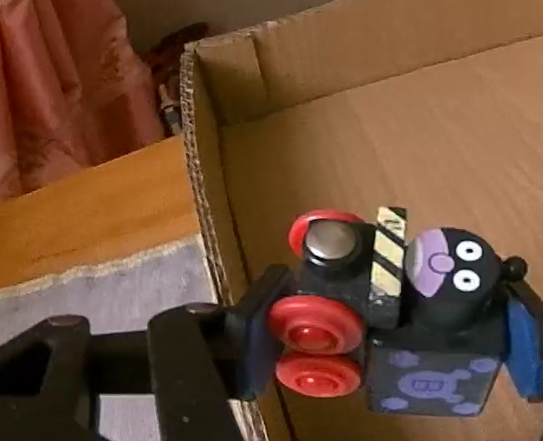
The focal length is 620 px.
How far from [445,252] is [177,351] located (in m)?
0.06

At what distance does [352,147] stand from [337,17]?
0.07 m

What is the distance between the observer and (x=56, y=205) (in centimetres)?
37.2

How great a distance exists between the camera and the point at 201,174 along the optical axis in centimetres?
26.6

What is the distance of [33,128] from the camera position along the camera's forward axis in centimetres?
58.8

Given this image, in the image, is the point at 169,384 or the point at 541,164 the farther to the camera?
the point at 541,164

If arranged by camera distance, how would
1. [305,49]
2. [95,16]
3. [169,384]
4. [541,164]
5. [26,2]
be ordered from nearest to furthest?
[169,384] → [541,164] → [305,49] → [26,2] → [95,16]

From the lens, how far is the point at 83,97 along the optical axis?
65.6 cm

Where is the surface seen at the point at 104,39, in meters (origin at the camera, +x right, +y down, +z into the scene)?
(-0.197, -0.199, 0.678)

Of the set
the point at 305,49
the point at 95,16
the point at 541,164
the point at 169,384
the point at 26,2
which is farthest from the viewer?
the point at 95,16

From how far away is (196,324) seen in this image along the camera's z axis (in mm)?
101

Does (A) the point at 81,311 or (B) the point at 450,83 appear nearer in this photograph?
(A) the point at 81,311

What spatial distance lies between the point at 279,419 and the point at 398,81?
0.22 metres

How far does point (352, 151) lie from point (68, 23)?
0.42 m

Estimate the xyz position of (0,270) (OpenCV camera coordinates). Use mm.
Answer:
(-165, 34, 352)

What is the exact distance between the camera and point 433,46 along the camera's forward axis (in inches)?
13.87

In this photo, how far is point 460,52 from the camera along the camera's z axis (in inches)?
14.17

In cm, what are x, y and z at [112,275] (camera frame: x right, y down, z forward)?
(-8.7, 3.1, 33.1)

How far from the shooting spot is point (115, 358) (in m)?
0.10

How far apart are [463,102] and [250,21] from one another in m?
0.64

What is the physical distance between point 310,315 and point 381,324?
1.4 cm

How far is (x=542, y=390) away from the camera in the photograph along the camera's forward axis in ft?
0.32

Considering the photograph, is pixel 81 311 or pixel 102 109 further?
pixel 102 109
